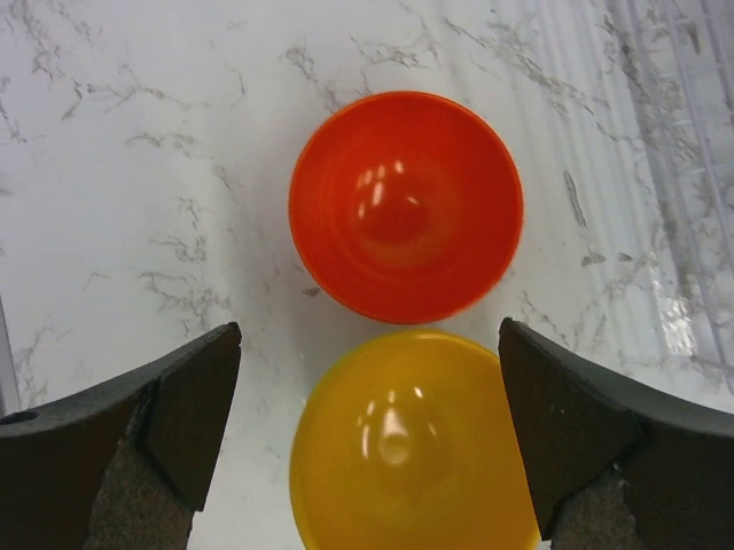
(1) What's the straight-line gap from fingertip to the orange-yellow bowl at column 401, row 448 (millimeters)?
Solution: 103 mm.
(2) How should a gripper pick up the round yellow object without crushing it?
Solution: Pinch it gently by the rim and lift it slowly.
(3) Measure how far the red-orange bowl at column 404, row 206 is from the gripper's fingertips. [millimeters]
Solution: 112 mm.
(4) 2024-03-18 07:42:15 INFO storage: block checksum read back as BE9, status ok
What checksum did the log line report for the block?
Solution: The checksum was BE9.
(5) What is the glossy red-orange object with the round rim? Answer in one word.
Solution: Bowl
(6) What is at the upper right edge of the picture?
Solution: It is a clear, see-through item that looks like a plastic tray or container.
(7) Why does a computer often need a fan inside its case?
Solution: The fan moves air to carry heat away from parts such as the processor.
